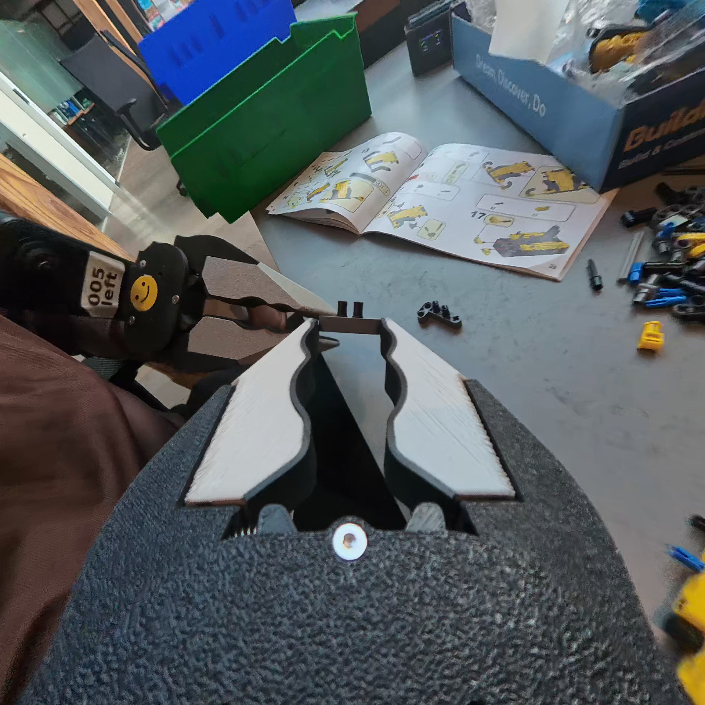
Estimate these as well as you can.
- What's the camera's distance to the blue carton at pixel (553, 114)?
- It's 23.3 centimeters away.
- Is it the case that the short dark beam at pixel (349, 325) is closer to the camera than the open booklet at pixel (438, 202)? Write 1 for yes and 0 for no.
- 1
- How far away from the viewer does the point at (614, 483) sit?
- The point at (614, 483) sits about 13.8 centimeters away.
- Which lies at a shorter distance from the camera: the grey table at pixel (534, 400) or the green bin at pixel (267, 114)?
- The grey table is the nearer one.
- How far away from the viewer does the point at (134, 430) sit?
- Maybe 27.1 centimeters.
